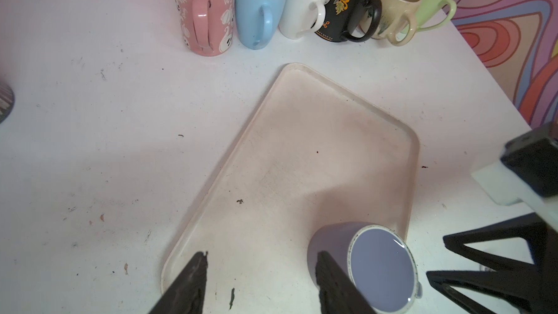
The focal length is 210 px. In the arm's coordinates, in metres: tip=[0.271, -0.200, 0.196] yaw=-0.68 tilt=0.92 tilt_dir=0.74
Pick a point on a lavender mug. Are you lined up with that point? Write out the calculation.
Lavender mug: at (366, 248)
Spot straight below the gripper: (230, 258)
Error right in the image ≈ 0.126 m
Error up in the image ≈ 0.008 m
Image right, in the arm's axes = (cos(yaw), sin(yaw)) = (cos(-0.68), sin(-0.68)) = (0.778, -0.629)
Image up, in the arm's axes = (-sin(yaw), cos(yaw)) = (0.629, 0.778)
Move = error right · image right + error up · image up = 0.126 · (0.778, -0.629) + 0.008 · (0.629, 0.778) = (0.103, -0.073) m
Goal = tip + move = (0.271, -0.200) + (0.103, -0.073) = (0.374, -0.273) m
Distance to move = √(0.103² + (-0.073)²) = 0.126 m
Lined up (within 0.02 m)? 0.126 ≥ 0.02, so no
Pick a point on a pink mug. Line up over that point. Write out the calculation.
Pink mug: at (207, 6)
Spot straight below the gripper: (230, 258)
Error right in the image ≈ -0.052 m
Error up in the image ≈ 0.263 m
Image right, in the arm's axes = (cos(yaw), sin(yaw)) = (cos(-0.68), sin(-0.68)) = (0.778, -0.629)
Image up, in the arm's axes = (-sin(yaw), cos(yaw)) = (0.629, 0.778)
Move = error right · image right + error up · image up = -0.052 · (0.778, -0.629) + 0.263 · (0.629, 0.778) = (0.125, 0.237) m
Goal = tip + move = (0.271, -0.200) + (0.125, 0.237) = (0.396, 0.037) m
Distance to move = √(0.125² + 0.237²) = 0.268 m
Lined up before the move (within 0.02 m)? 0.268 ≥ 0.02, so no
